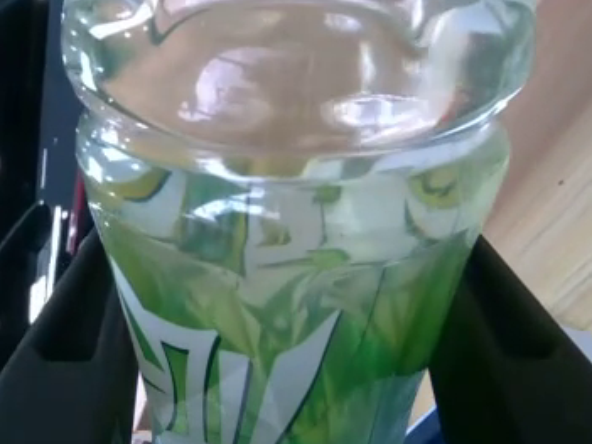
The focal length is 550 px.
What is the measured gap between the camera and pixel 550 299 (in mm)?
289

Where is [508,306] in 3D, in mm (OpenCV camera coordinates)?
(34, 14, 93)

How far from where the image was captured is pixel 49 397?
7.2 cm

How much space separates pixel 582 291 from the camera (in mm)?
268

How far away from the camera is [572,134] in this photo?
0.324 metres

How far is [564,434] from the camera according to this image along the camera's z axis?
0.244ft

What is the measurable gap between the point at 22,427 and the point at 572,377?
7.5 cm

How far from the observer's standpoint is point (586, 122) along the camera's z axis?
316 mm

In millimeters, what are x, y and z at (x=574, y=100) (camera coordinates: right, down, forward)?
(158, -70, 335)

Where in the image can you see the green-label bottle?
(289, 250)

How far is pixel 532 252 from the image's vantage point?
1.050 ft

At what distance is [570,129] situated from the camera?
329mm
